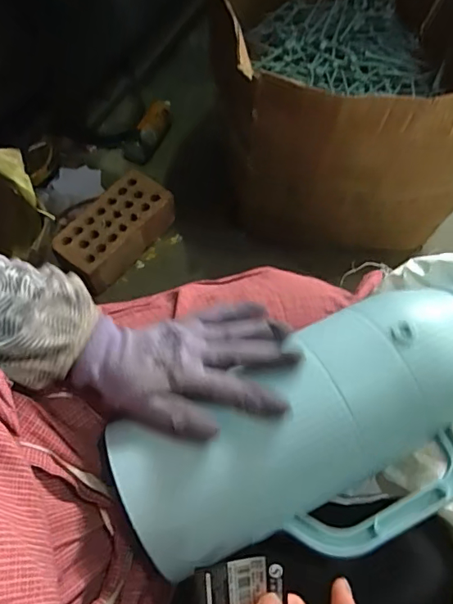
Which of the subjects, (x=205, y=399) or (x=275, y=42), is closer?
(x=205, y=399)

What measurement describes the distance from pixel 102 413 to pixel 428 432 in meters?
0.267

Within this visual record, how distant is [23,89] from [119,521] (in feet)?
3.468

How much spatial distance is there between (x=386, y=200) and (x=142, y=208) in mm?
456

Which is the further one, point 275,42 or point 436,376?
point 275,42

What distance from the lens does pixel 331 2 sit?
1176 mm

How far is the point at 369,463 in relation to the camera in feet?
1.247

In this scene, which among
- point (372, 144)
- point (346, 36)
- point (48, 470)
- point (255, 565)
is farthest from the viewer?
point (346, 36)

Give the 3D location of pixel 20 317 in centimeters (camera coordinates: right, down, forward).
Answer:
(-15.2, 1.1, 36.1)

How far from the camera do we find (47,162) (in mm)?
1194

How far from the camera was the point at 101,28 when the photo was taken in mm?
1232

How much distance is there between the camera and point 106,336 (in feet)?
1.276

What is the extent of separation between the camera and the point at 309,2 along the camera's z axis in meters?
1.210

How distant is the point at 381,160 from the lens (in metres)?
0.730

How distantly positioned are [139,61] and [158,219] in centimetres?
57.8

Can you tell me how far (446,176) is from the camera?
0.774 m

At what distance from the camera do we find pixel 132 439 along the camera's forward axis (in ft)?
1.214

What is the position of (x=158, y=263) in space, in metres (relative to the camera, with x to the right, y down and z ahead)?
(-0.141, -0.079, 1.027)

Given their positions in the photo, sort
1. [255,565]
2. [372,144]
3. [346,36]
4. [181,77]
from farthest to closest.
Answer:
[181,77]
[346,36]
[372,144]
[255,565]

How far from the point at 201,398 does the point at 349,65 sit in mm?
1063

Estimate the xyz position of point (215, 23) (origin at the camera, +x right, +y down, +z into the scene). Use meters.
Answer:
(-0.025, -0.633, 1.136)

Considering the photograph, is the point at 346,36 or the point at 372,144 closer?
the point at 372,144

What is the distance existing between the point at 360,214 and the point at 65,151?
76.8 cm
